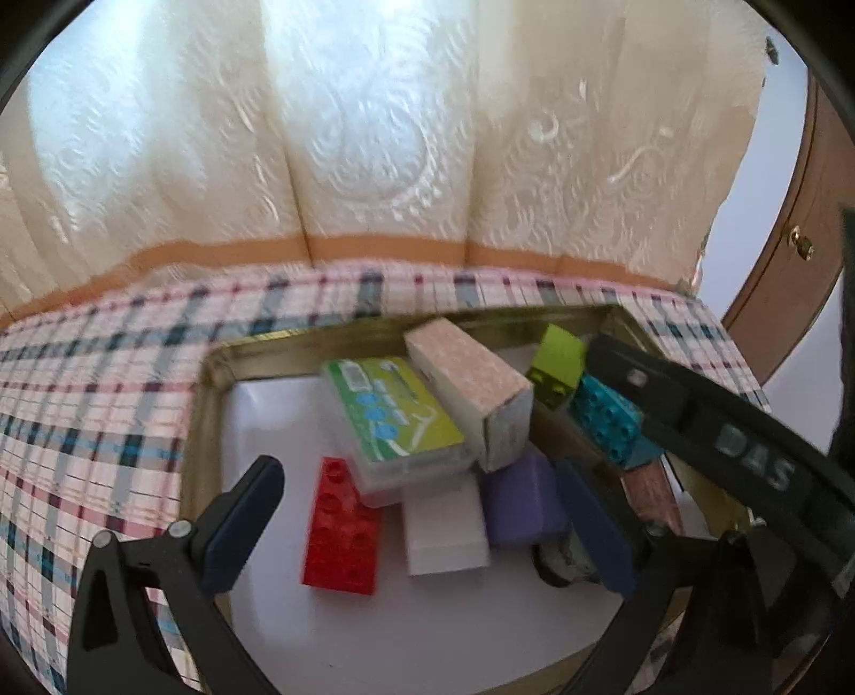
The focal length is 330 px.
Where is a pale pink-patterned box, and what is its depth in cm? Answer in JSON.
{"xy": [471, 396], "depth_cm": 13.2}
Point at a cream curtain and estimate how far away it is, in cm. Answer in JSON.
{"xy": [374, 134], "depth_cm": 19.5}
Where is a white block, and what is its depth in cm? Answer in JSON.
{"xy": [447, 527], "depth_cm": 13.2}
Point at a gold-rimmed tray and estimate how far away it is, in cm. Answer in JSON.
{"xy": [206, 407], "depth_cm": 14.5}
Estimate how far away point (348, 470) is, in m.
0.142
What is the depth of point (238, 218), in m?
0.237
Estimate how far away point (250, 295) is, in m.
0.259
